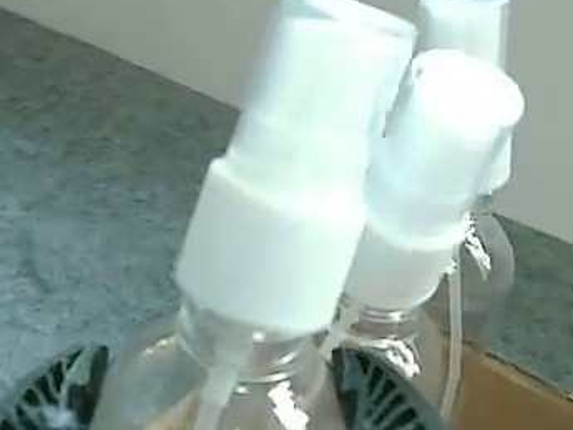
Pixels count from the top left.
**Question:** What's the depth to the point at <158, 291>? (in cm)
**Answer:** roughly 28.9 cm

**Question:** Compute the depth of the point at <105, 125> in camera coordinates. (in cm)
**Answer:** roughly 39.6 cm

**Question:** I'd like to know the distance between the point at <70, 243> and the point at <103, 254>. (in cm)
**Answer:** roughly 1.6 cm

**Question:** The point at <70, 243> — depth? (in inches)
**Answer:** roughly 12.0 in

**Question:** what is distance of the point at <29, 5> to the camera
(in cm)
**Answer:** roughly 50.3 cm

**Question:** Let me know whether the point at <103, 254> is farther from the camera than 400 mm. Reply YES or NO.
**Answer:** NO

